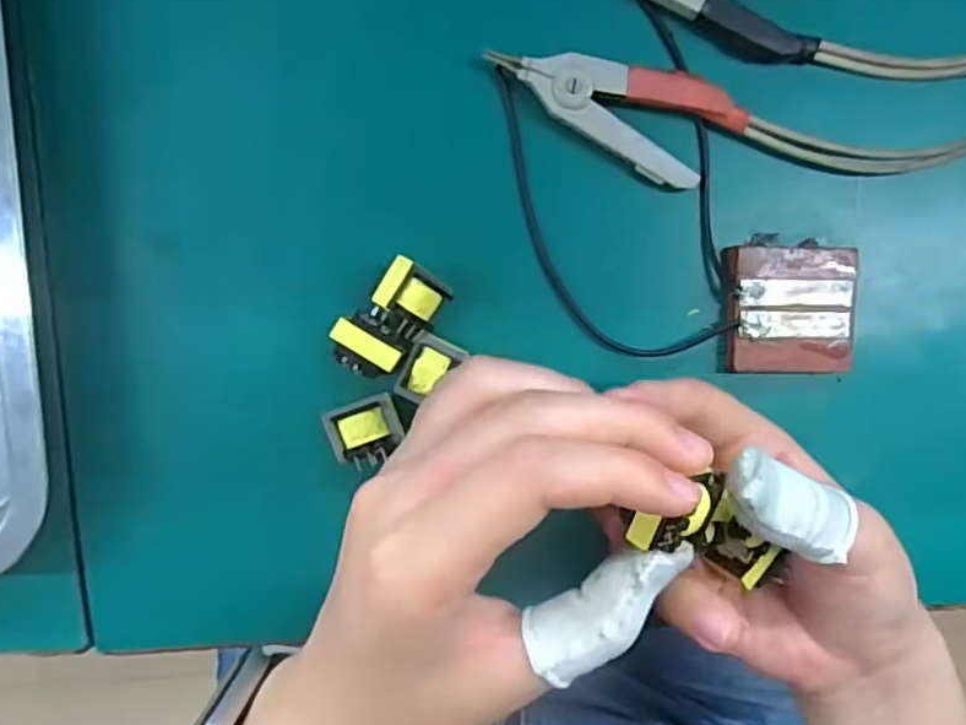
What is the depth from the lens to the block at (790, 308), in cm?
28.7
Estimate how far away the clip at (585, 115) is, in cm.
27.0
